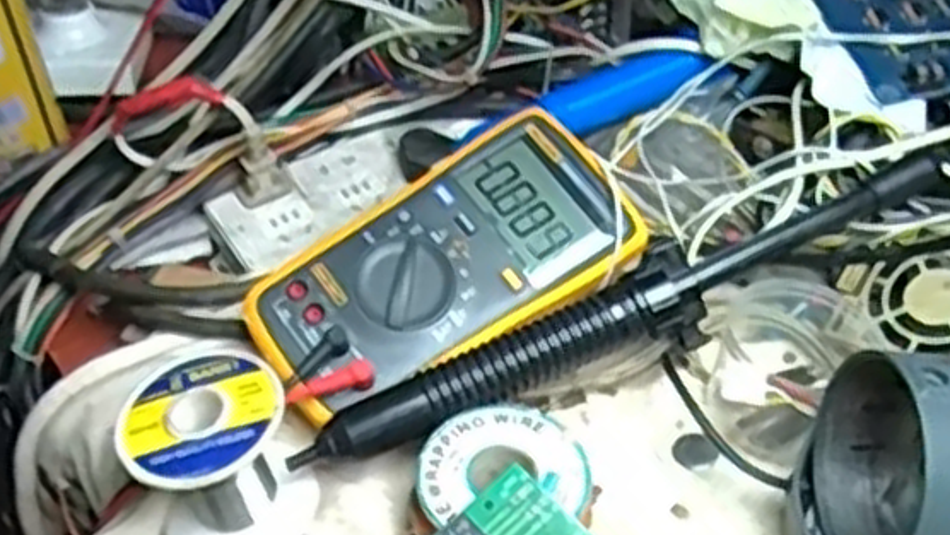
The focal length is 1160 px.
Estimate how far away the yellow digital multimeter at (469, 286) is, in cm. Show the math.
Endpoints: (277, 376), (602, 166)
True size: about 17.8 cm
Apparent size = sqrt((602 - 277)^2 + (376 - 166)^2) = 387 px
Distance = focal length * true size / apparent size = 1160 * 17.8 / 387 = 53.4 cm
